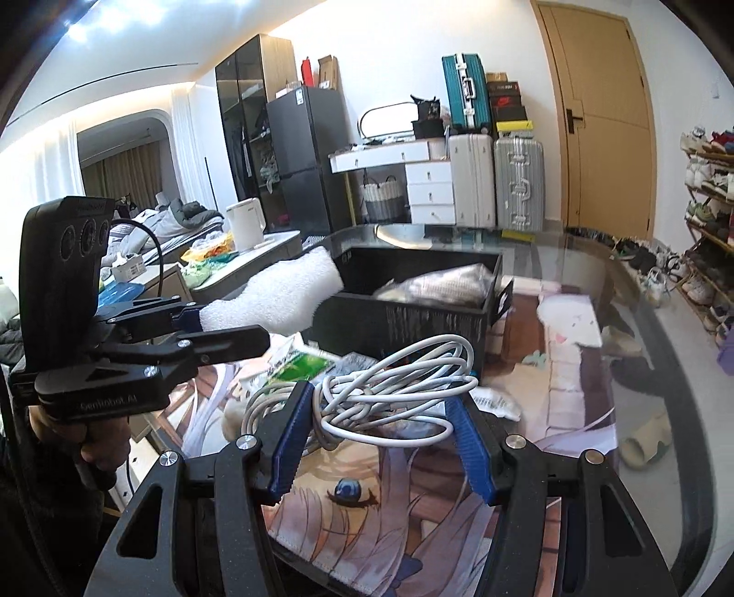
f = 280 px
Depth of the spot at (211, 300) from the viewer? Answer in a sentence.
Relative to the camera, the spot at (211, 300) sits at a depth of 86.4 cm.
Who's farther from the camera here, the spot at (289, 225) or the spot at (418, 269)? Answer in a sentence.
Seen from the camera, of the spot at (289, 225) and the spot at (418, 269) the further one is the spot at (289, 225).
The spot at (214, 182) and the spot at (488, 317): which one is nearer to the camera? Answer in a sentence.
Between the spot at (214, 182) and the spot at (488, 317), the lens is nearest to the spot at (488, 317).
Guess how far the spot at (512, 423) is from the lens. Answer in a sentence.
The spot at (512, 423) has a depth from the camera of 17.5 cm.
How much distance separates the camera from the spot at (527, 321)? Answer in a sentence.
The spot at (527, 321) lies at roughly 28.0 cm from the camera.
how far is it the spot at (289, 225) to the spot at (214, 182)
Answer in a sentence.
The distance separating the spot at (289, 225) and the spot at (214, 182) is roughly 132.4 cm.
